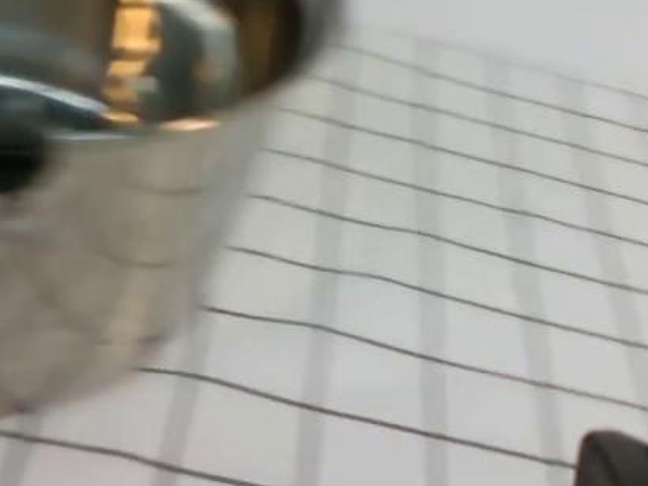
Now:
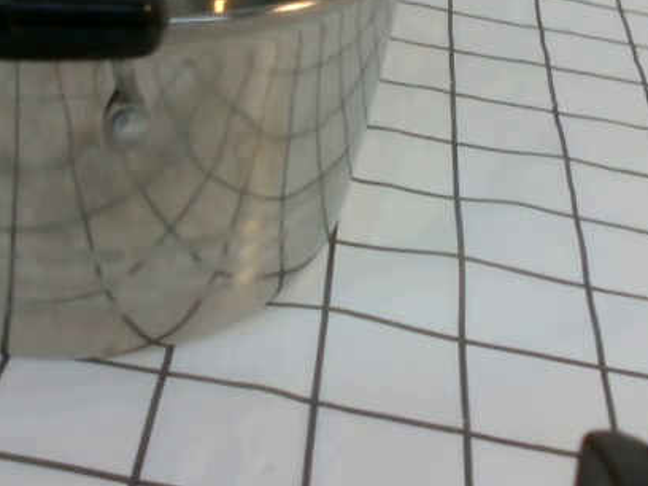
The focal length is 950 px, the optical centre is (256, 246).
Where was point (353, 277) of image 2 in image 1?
[213, 343]
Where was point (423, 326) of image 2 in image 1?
[279, 397]
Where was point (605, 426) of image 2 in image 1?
out of view
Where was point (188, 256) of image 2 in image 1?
[59, 333]
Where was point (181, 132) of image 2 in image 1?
[57, 232]
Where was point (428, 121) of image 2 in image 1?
[303, 192]
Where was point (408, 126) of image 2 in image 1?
[285, 195]
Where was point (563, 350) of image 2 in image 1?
[403, 424]
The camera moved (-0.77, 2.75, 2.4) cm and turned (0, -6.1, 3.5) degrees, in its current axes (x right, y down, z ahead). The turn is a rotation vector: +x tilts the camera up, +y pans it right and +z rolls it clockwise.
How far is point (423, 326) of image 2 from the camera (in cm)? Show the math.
Match in image 1: (279, 397)
Lens distortion: small
Corrected for the turn = (279, 397) rotated by (0, 6.1, -3.5) degrees = (390, 394)
Shift in y = 394 - 326 = 68 px
Pixels from centre = 394 - 246 = 148 px
Depth = (focal length · move down - pixels from centre · move ahead) / shift = (950 · 2.75 - 148 · 2.4) / 68 = (2612.5 - 355.2) / 68 = 2257.3 / 68 = 33.2 cm
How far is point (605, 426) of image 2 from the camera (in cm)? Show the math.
Match in image 1: out of view, so can't triangulate
Depth by eye ≈ 30.6 cm
